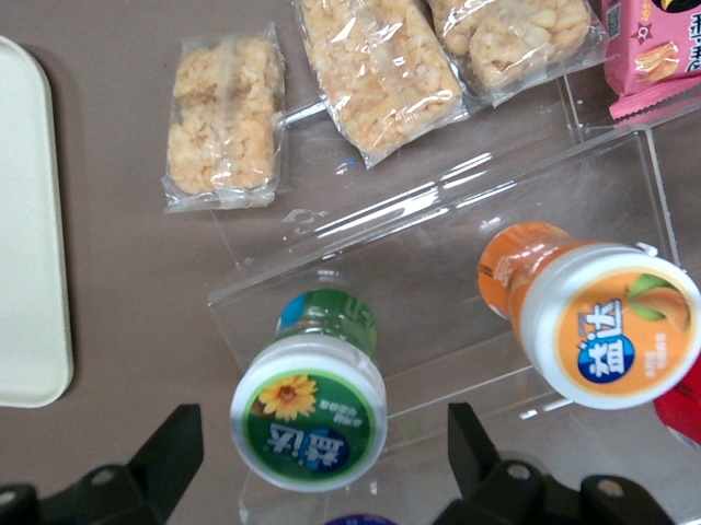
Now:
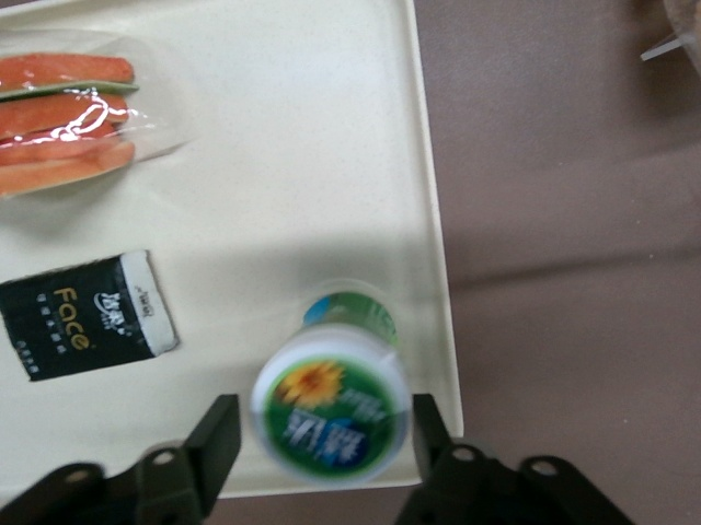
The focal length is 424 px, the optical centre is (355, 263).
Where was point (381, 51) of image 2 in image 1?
[35, 111]
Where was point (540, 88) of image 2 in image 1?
[138, 160]
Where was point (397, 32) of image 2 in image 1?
[45, 101]
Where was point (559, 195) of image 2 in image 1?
[147, 231]
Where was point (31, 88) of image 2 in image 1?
out of view
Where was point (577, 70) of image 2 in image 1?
[161, 154]
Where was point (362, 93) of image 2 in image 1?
[20, 135]
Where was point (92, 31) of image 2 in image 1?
out of view
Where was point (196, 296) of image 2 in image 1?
out of view
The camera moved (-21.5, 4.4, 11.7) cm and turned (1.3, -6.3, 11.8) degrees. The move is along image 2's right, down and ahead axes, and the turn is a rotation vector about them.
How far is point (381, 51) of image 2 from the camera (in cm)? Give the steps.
Same point in image 1: (35, 111)
Lens distortion: small
Without the rotation = (35, 111) rotated by (-1.3, 6.3, -11.8) degrees = (83, 191)
Shift in x = 83 - 381 = -298 px
Pixels from centre = 83 - 355 = -272 px
Depth = (focal length * move right - pixels from centre * move ahead) / shift = (424 * (-21.5) - (-272) * 11.7) / (-298) = (-9116 - (-3182.4)) / (-298) = -5933.6 / (-298) = 19.9 cm
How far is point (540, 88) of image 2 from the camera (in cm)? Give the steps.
Same point in image 1: (138, 160)
Lens distortion: small
Without the rotation = (138, 160) rotated by (-1.3, 6.3, -11.8) degrees = (180, 214)
Shift in x = 180 - 540 = -360 px
Pixels from centre = 180 - 355 = -175 px
Depth = (focal length * move right - pixels from centre * move ahead) / shift = (424 * (-21.5) - (-175) * 11.7) / (-360) = (-9116 - (-2047.5)) / (-360) = -7068.5 / (-360) = 19.6 cm
